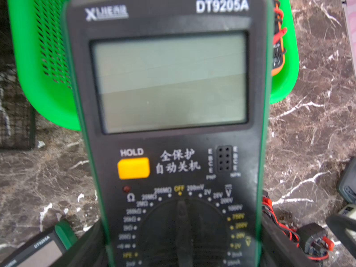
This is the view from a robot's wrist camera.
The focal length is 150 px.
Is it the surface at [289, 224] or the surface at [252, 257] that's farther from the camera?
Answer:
My answer is the surface at [289, 224].
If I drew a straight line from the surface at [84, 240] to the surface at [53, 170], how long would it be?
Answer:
Roughly 245 mm in a straight line.
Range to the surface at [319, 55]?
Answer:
Roughly 367 mm from the viewpoint.
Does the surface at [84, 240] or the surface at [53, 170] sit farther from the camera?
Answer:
The surface at [53, 170], by depth.
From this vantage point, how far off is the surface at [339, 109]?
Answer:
I'd estimate 371 mm.
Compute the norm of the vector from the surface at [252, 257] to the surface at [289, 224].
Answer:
365 mm
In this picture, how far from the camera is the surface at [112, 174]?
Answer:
Estimated at 60 mm.
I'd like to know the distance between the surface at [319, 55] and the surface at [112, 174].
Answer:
Looks like 535 mm.
